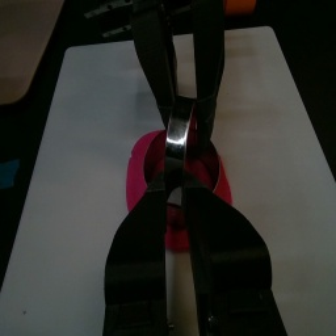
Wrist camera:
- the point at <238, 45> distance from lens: 0.238m.
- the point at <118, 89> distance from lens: 0.227m.
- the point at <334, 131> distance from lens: 0.200m.
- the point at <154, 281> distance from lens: 0.070m.
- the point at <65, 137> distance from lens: 0.208m.
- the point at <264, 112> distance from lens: 0.207m.
